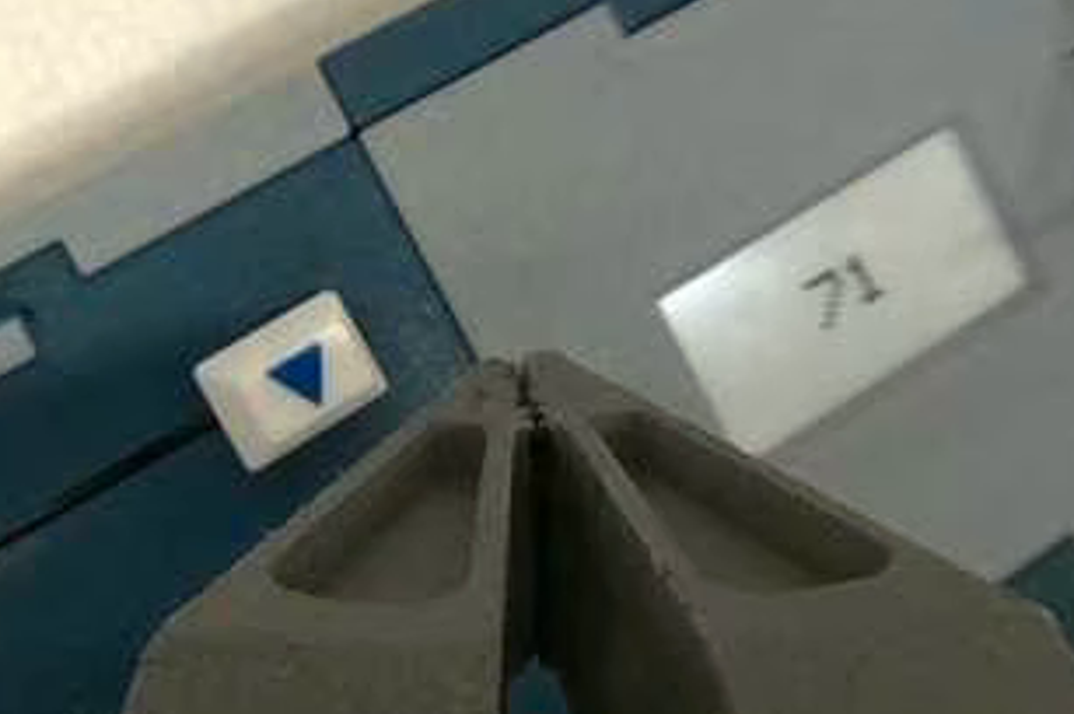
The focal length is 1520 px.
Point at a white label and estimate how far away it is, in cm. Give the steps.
Pixel: (886, 271)
Opposite edges: (799, 213), (892, 370)
Apparent span = √((892 - 799)² + (370 - 213)²) = 182 px
Actual span ≈ 2.5 cm
Depth = focal length · actual span / apparent span = 1520 · 2.5 / 182 = 20.9 cm
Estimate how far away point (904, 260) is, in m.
0.21
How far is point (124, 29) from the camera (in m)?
0.27
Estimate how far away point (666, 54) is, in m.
0.20
